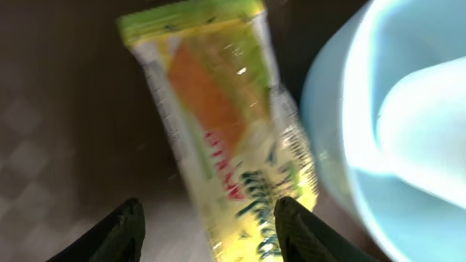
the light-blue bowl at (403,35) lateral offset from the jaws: 10.6 centimetres right
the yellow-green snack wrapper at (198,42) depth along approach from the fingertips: 3.2 centimetres
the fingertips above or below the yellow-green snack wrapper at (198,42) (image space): below
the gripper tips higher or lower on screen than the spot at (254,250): higher
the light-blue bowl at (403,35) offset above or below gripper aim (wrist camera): 5.0 centimetres up
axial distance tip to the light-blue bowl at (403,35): 7.4 centimetres
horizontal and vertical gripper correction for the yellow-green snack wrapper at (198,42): 0.3 centimetres left, then 5.4 centimetres up
